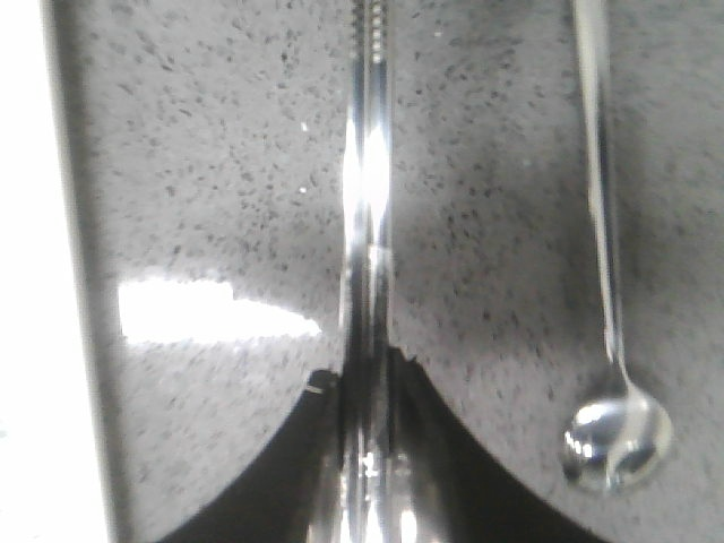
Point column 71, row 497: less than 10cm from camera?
No.
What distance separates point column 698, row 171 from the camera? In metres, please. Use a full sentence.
Point column 698, row 171 appears at a camera distance of 0.176m.
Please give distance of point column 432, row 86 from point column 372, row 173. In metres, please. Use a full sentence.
As the crow flies, point column 432, row 86 to point column 372, row 173 is 0.032m.
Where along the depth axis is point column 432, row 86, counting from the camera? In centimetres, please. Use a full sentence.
Point column 432, row 86 has a depth from the camera of 17.3cm.
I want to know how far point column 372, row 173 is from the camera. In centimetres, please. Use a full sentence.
The estimated depth of point column 372, row 173 from the camera is 17.5cm.
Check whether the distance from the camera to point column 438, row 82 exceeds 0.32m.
No.
